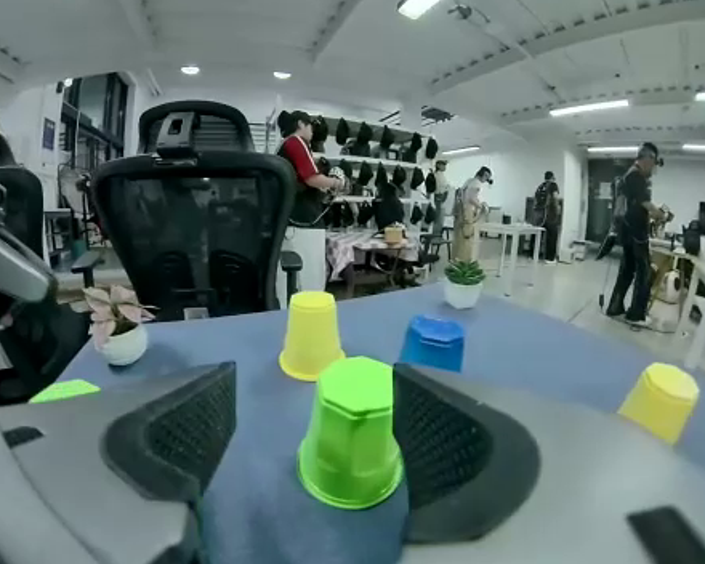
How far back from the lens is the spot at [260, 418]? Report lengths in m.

Around 0.188 meters.

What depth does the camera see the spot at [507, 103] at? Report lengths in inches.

Depth: 132.5 inches.

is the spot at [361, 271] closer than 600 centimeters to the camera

yep

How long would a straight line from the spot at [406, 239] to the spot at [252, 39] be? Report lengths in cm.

Just about 288.0 centimeters.

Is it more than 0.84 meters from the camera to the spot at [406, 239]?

yep

